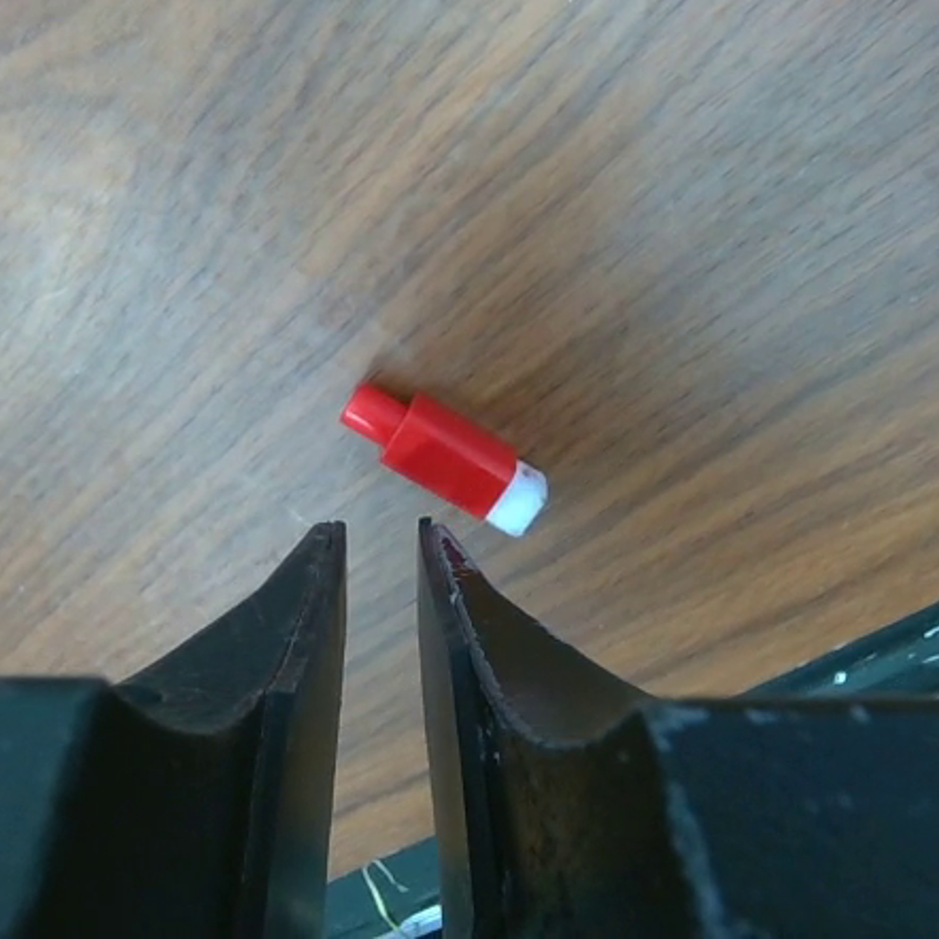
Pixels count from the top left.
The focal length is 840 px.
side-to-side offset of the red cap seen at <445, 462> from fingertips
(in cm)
Right by 1.2 cm.
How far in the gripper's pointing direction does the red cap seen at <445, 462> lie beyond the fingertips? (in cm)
Approx. 1.7 cm.
